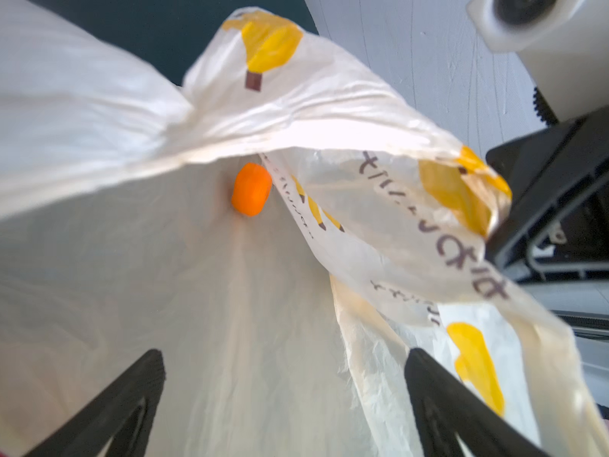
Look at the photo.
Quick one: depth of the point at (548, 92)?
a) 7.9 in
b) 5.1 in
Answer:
b
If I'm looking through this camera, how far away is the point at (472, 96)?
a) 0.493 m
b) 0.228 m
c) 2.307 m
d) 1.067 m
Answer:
a
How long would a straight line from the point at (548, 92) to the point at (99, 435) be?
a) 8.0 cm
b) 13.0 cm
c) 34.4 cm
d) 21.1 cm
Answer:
d
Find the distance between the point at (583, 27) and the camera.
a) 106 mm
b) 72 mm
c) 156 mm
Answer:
a
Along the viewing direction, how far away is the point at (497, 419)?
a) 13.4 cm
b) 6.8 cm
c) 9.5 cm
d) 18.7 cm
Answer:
b
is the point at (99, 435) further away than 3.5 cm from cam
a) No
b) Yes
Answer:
b
